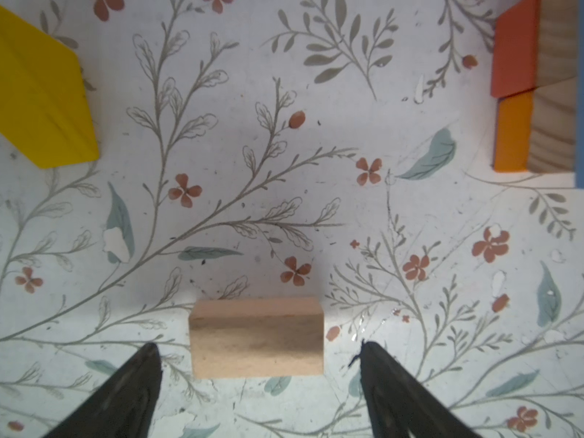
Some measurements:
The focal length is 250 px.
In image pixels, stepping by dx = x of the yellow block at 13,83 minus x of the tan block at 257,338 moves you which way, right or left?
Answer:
left
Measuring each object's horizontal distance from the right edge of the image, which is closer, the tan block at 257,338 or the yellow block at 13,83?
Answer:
the tan block
